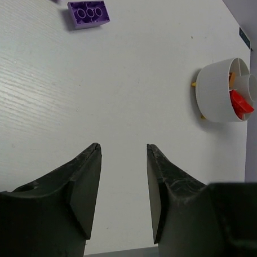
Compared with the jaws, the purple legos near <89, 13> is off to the left.
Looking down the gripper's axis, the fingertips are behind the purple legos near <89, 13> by 0.25 metres.
